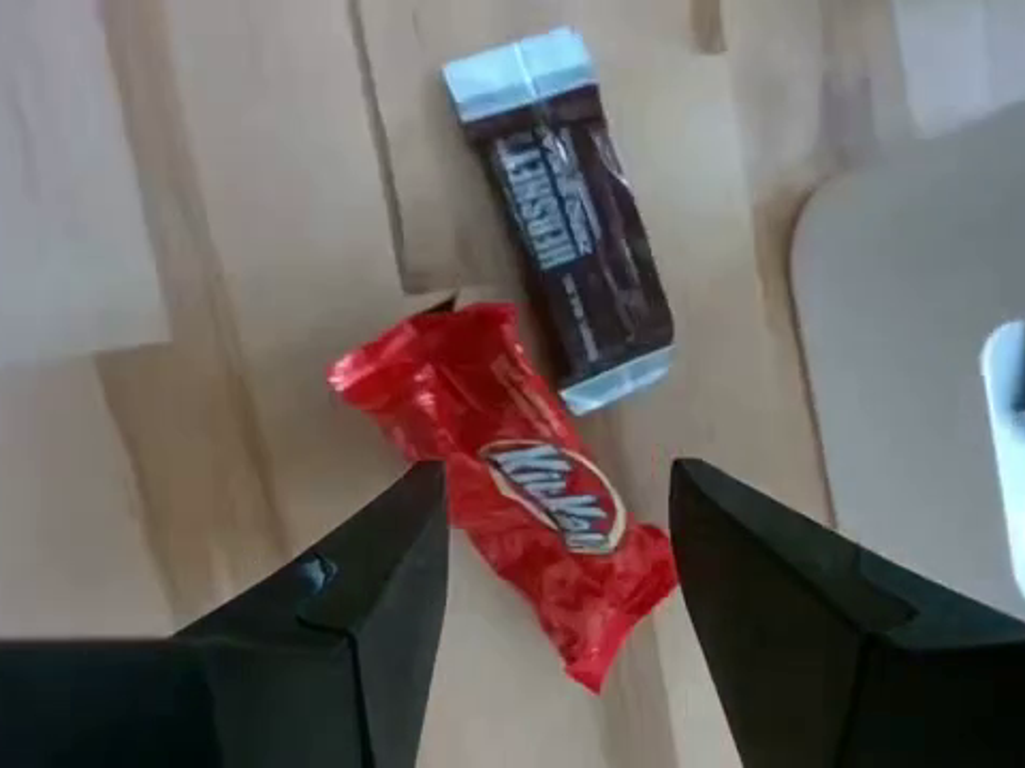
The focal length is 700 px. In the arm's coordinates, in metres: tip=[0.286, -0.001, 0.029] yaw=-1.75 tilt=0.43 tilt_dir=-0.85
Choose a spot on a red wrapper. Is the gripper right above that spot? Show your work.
Red wrapper: pixel (445, 382)
Spot straight below the gripper: (541, 477)
Offset right in the image ~ -0.017 m
Offset up in the image ~ 0.017 m
Image right, in the arm's axes = (cos(yaw), sin(yaw)) = (cos(-1.75), sin(-1.75)) = (-0.178, -0.984)
Image up, in the arm's axes = (-sin(yaw), cos(yaw)) = (0.984, -0.178)
Move = offset right * image right + offset up * image up = -0.017 * (-0.178, -0.984) + 0.017 * (0.984, -0.178) = (0.020, 0.014) m
Target = tip + move = (0.286, -0.001) + (0.020, 0.014) = (0.306, 0.013) m
Length of the move = sqrt(0.020**2 + 0.014**2) = 0.024 m
Lined up (within 0.02 m)? 0.024 >= 0.02, so no
